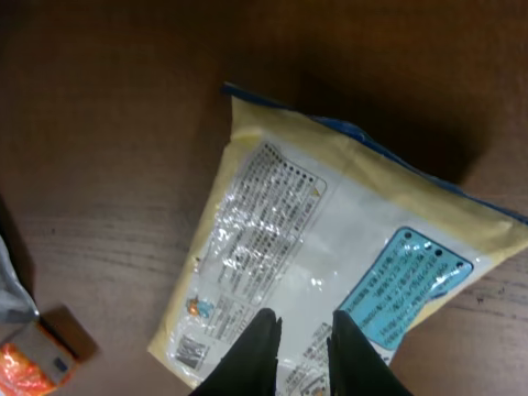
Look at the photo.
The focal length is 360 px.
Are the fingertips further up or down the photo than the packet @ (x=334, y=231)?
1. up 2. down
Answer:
2
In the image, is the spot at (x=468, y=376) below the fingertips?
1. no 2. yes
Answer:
2
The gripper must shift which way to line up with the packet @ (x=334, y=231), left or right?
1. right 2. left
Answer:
1
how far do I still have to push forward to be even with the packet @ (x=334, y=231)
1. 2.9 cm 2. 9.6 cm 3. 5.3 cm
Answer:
3
